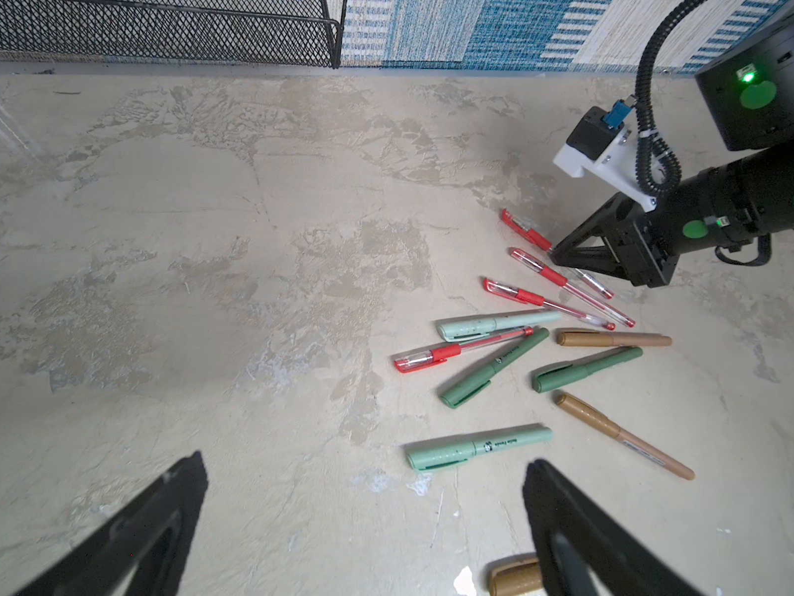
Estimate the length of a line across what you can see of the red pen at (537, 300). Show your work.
True size ≈ 15.4 cm
Edges: (484, 283), (616, 327)
Apparent size = √((616 − 484)² + (327 − 283)²) = 139 px
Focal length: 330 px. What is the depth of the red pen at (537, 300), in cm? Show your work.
Distance from the camera = focal length × true size ÷ apparent size = 330 × 15.4 ÷ 139 = 36.6 cm
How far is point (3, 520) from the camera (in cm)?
22.3
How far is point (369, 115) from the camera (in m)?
0.428
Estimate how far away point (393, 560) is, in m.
0.251
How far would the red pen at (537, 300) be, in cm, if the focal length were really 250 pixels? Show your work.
Distance from the camera = focal length × true size ÷ apparent size = 250 × 15.4 ÷ 139 = 27.7 cm
